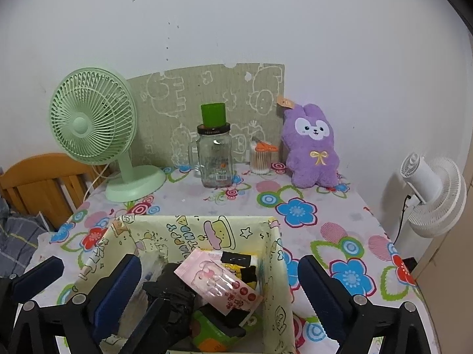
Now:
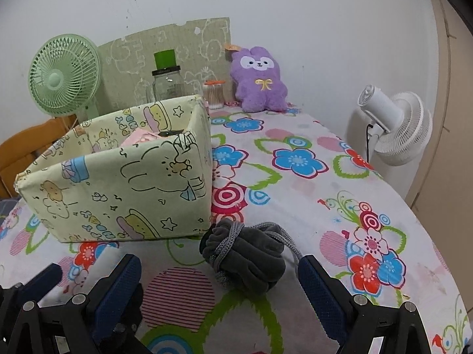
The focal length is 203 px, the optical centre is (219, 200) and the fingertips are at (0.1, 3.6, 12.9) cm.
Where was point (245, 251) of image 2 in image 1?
out of view
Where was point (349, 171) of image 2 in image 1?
[392, 290]
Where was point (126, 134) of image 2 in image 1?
[180, 246]
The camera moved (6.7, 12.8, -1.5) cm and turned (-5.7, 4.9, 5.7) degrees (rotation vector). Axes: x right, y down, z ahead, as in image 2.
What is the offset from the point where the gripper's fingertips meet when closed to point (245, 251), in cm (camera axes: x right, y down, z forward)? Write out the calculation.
Match in image 1: out of view, so can't triangulate
Depth ≈ 12.9 cm
Right of the camera ≈ 1.8 cm
Down from the camera ≈ 3.3 cm
From the fingertips = (right, down, depth) - fingertips = (1.8, 3.3, 12.9) - (0.1, 3.6, 12.9) = (1.7, -0.3, 0.0) cm
Between the fingers? yes
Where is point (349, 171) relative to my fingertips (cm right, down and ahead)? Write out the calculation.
Match in image 1: (392, 290)
Lens distortion: too large to triangulate
Depth ≈ 24.1 cm
Right of the camera ≈ 18.3 cm
Down from the camera ≈ -4.2 cm
From the fingertips = (right, down, depth) - fingertips = (18.3, -4.2, 24.1) - (0.1, 3.6, 12.9) = (18.2, -7.8, 11.2) cm
Between the fingers? no
